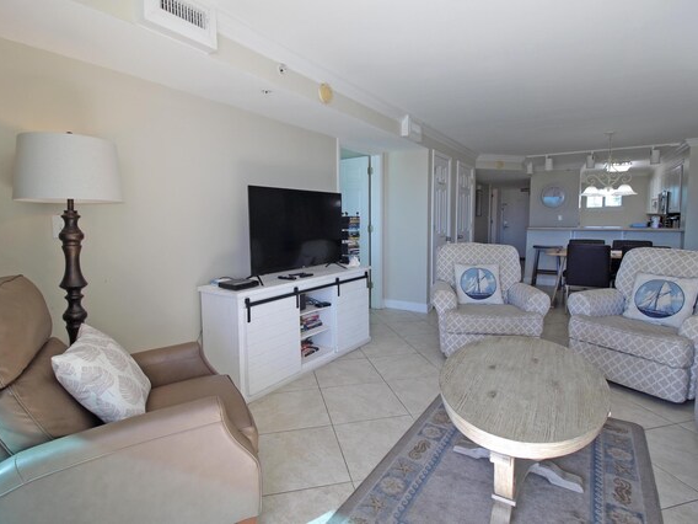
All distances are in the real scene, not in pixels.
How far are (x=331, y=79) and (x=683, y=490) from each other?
305 centimetres

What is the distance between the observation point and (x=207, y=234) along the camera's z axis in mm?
2786

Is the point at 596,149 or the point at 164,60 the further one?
the point at 596,149

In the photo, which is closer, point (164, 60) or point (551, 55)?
point (164, 60)

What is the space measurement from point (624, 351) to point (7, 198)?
3639 mm

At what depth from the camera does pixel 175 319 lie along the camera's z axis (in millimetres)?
2582

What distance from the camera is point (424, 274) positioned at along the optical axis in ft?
16.2

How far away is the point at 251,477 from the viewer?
1.39m

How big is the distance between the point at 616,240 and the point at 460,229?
2.17m

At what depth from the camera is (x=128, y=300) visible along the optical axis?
2.33m

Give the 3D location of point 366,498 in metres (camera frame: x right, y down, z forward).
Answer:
(0.08, 1.02, 1.70)

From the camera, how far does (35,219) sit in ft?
6.37

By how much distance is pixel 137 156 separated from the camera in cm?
234

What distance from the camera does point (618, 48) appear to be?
8.21 ft

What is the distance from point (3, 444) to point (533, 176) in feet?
27.6

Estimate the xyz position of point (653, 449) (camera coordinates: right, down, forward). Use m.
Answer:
(1.56, 0.96, 2.03)

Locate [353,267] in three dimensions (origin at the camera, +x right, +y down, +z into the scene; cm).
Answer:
(4, 5, 360)

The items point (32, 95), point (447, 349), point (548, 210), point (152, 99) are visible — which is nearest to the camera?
point (32, 95)

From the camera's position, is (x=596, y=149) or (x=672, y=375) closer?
(x=672, y=375)

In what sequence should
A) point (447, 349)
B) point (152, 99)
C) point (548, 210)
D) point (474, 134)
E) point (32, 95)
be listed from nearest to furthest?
1. point (32, 95)
2. point (152, 99)
3. point (447, 349)
4. point (474, 134)
5. point (548, 210)

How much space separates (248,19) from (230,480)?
7.17 ft

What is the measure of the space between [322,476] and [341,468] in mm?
104

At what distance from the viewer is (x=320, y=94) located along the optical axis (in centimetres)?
282
